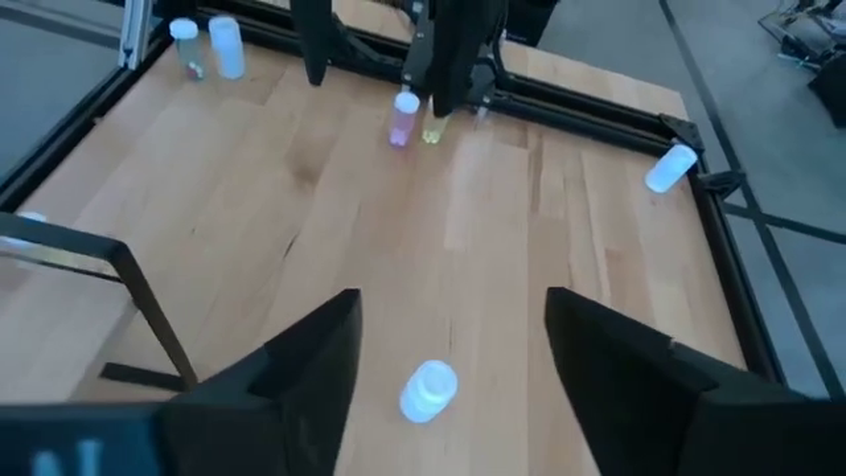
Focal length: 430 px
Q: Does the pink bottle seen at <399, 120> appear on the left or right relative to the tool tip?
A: left
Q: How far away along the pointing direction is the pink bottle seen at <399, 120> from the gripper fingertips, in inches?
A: 15.9 in
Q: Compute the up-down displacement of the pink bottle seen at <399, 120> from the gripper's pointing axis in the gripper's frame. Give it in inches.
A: 0.2 in up
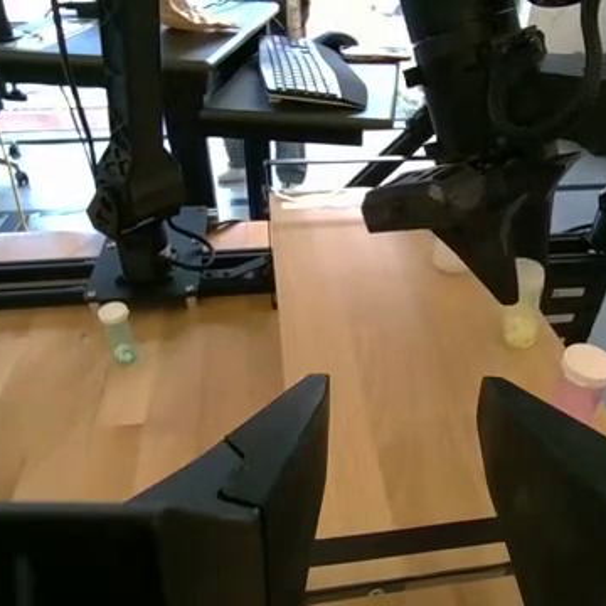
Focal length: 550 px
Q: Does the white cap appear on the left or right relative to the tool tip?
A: right
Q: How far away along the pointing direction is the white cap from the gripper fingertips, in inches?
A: 5.9 in
